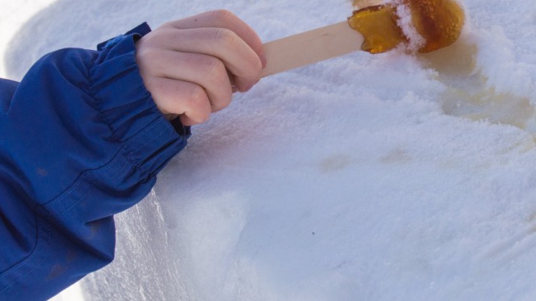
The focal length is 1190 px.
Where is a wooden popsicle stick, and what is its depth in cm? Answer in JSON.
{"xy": [310, 47], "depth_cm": 70.0}
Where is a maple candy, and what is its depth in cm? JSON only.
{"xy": [410, 19], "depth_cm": 70.0}
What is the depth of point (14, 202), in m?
0.626
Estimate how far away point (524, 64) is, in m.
0.701
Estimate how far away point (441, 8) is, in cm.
70.3
